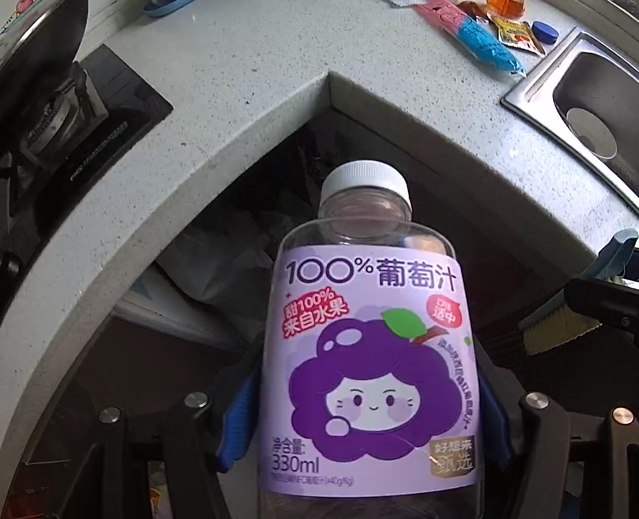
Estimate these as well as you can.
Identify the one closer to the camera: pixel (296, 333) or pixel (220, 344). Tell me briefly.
It's pixel (296, 333).
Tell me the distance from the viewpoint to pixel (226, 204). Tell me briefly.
The depth is 58.3 cm.
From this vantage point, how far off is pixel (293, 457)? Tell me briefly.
Looks like 6.7 cm.
